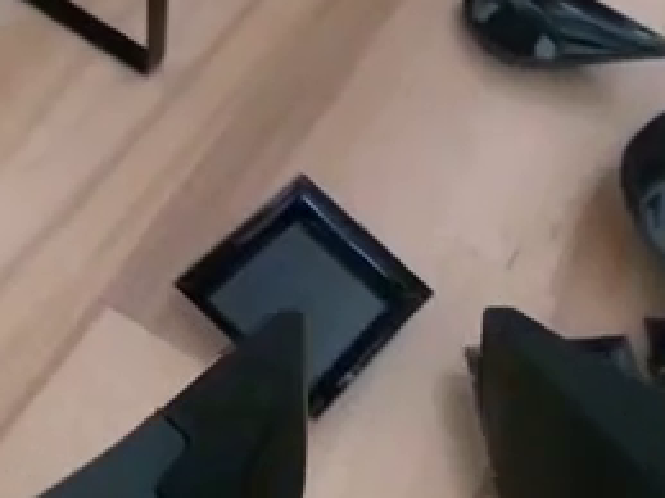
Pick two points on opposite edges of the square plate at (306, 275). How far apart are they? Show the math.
Physical span ≈ 6.2 cm
Edges: (240, 229), (375, 355)
Span in the image = sqrt((375 - 240)^2 + (355 - 229)^2) = 185 px
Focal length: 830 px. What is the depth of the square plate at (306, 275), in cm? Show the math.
Distance from the camera = focal length * physical span / span in the image = 830 * 6.2 / 185 = 27.8 cm
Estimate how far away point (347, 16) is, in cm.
35.4
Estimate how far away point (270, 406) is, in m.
0.077
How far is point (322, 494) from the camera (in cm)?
25.7
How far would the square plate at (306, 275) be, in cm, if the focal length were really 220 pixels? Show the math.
Distance from the camera = focal length * physical span / span in the image = 220 * 6.2 / 185 = 7.4 cm
